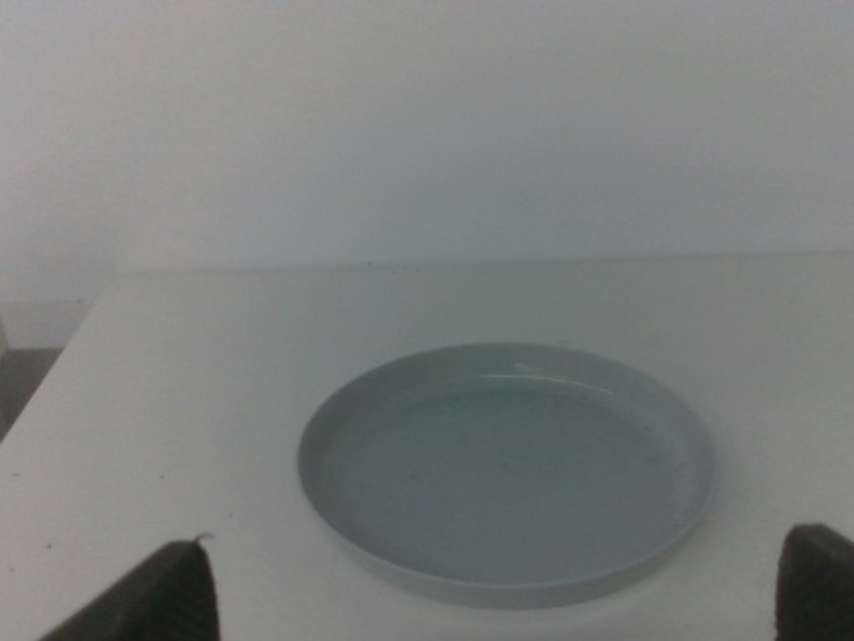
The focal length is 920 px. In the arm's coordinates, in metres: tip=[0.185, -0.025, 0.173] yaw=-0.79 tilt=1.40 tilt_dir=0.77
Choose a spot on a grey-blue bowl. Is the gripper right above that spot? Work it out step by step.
Grey-blue bowl: at (506, 471)
Going straight down, the gripper lands: below the picture
Offset right in the picture ≈ 0.019 m
Offset up in the picture ≈ 0.248 m
Picture right, in the arm's axes = (cos(yaw), sin(yaw)) = (cos(-0.79), sin(-0.79)) = (0.704, -0.710)
Picture up, in the arm's axes = (-sin(yaw), cos(yaw)) = (0.710, 0.704)
Move = offset right * picture right + offset up * picture up = 0.019 * (0.704, -0.710) + 0.248 * (0.710, 0.704) = (0.189, 0.161) m
Target = tip + move = (0.185, -0.025) + (0.189, 0.161) = (0.374, 0.136) m
Length of the move = sqrt(0.189^2 + 0.161^2) = 0.248 m
Lined up (within 0.02 m)? 0.248 >= 0.02, so no
